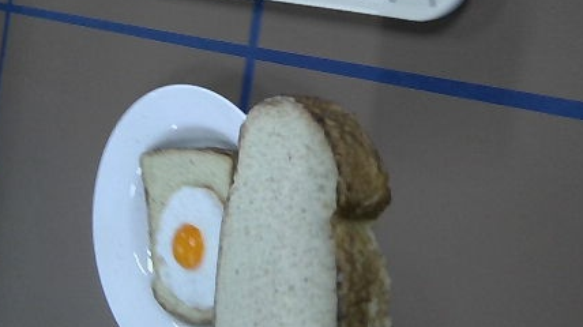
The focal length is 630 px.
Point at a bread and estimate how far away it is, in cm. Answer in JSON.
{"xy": [303, 326], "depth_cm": 15.1}
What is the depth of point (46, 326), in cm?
66.1
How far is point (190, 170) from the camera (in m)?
0.500
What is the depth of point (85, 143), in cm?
63.8
